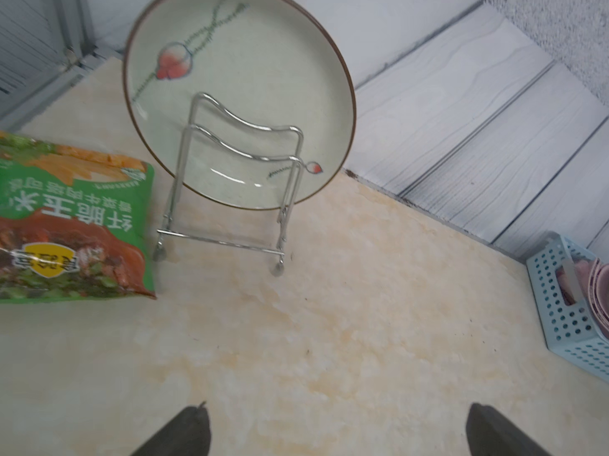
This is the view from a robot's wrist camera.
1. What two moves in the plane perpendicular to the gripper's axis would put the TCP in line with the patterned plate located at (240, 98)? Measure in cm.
7.1 cm to the left; 9.1 cm up
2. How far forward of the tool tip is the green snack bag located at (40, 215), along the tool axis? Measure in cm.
About 11.9 cm
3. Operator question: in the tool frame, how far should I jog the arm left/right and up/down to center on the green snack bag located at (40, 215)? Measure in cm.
19.6 cm to the left; 2.5 cm up
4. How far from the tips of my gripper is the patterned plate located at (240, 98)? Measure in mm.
About 223 mm
